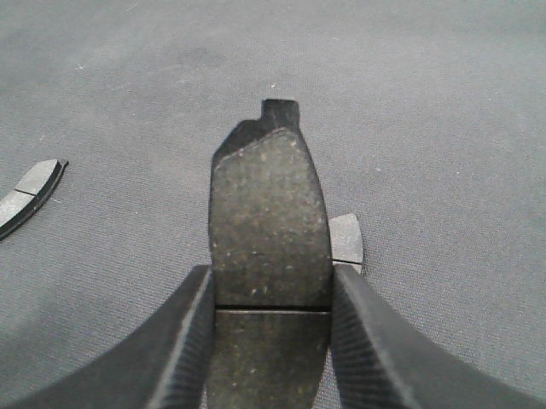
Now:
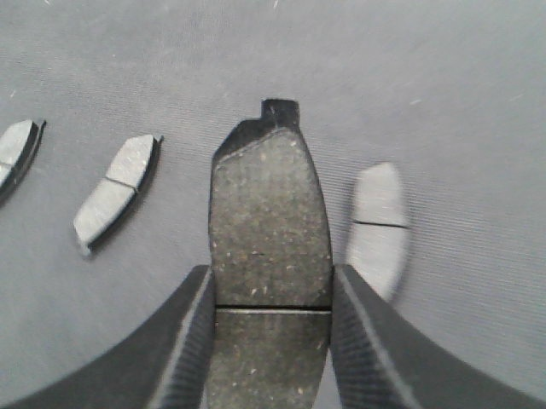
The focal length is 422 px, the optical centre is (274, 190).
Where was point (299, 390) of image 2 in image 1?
moved
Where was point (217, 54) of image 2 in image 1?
[221, 121]
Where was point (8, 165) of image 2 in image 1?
[32, 195]
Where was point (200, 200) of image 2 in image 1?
[194, 234]
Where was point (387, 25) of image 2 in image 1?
[360, 110]
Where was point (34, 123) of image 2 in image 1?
[58, 162]
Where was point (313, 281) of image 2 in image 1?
moved
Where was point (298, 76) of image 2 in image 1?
hidden
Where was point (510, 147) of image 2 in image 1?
[450, 210]
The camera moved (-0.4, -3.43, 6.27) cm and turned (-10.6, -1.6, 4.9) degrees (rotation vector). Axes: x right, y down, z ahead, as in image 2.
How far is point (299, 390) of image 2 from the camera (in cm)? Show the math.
Same point in image 1: it moved, so can't triangulate
Estimated depth: about 12.1 cm
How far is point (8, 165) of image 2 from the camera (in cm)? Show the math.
Same point in image 1: (32, 195)
Lens distortion: small
With the camera's turn undone = (32, 195) rotated by (10.6, 1.6, -4.9) degrees = (43, 137)
Disparity in x = 43 - 8 = 35 px
Pixels from centre = 43 - 274 = -231 px
Depth = (focal length * move right - pixels from centre * move ahead) / disparity = (422 * (-0.4) - (-231) * 6.27) / 35 = (-168.8 - (-1448.37)) / 35 = 1279.57 / 35 = 36.6 cm
